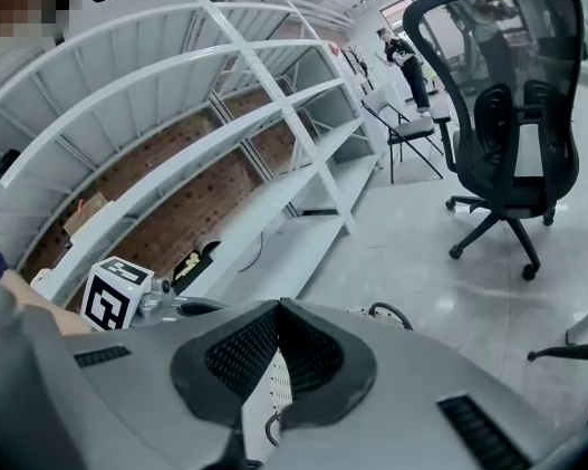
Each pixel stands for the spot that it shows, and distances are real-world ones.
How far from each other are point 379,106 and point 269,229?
4.795ft

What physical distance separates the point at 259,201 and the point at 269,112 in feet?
1.703

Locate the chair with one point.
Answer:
(501, 96)

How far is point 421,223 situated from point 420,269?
0.340m

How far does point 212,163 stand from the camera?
1.076 m

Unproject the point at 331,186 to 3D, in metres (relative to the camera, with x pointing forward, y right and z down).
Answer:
(1.066, 0.251, -0.310)

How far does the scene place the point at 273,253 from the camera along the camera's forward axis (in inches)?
50.18

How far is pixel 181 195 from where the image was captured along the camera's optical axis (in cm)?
102.5

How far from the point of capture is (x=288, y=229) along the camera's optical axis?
1.442 metres

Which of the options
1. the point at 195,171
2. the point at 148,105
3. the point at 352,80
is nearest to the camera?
the point at 148,105

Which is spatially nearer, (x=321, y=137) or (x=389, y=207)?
(x=389, y=207)

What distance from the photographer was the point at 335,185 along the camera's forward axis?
3.571ft

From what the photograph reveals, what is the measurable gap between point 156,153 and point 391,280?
1.659m

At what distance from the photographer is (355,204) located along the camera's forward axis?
4.854ft

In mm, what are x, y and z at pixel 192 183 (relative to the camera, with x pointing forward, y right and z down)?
(1067, -740, -366)

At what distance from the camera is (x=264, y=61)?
930 millimetres

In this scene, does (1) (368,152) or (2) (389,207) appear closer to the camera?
(2) (389,207)

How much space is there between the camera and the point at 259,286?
1082mm
